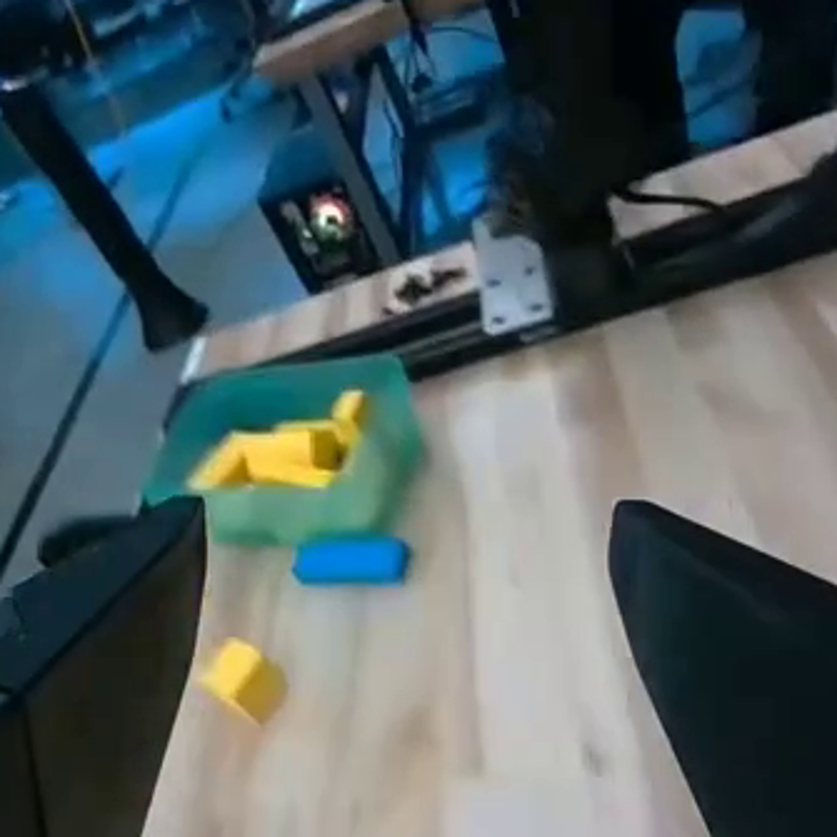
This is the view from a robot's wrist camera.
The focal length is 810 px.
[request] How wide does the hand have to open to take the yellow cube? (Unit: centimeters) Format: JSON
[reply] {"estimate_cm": 3}
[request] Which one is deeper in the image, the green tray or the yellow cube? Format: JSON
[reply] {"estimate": "green tray"}
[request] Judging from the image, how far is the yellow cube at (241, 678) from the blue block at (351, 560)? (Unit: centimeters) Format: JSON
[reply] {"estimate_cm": 10}
